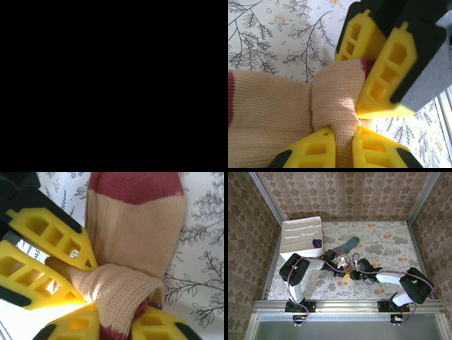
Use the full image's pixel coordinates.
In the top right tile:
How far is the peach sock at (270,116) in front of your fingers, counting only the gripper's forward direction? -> 0.7 cm
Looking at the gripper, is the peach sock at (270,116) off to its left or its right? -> left
